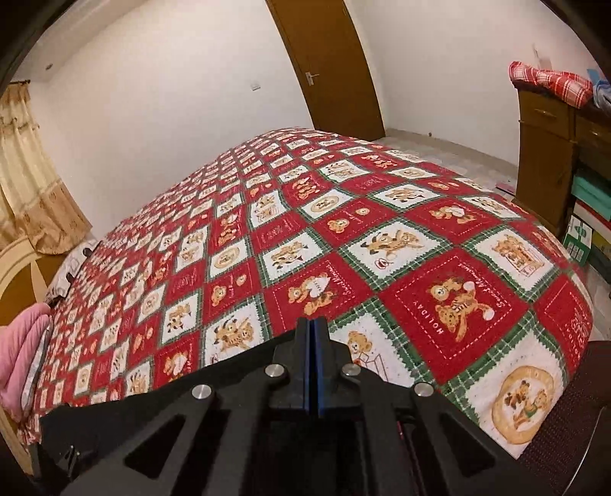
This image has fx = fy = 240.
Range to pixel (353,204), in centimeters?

Approximately 34.9 cm

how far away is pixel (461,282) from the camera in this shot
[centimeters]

Approximately 15.7 cm

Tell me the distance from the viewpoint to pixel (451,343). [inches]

Approximately 4.9 in

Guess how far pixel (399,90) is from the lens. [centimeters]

Approximately 184.3 cm

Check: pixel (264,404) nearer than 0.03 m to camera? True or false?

False

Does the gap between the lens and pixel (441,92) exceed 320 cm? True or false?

False

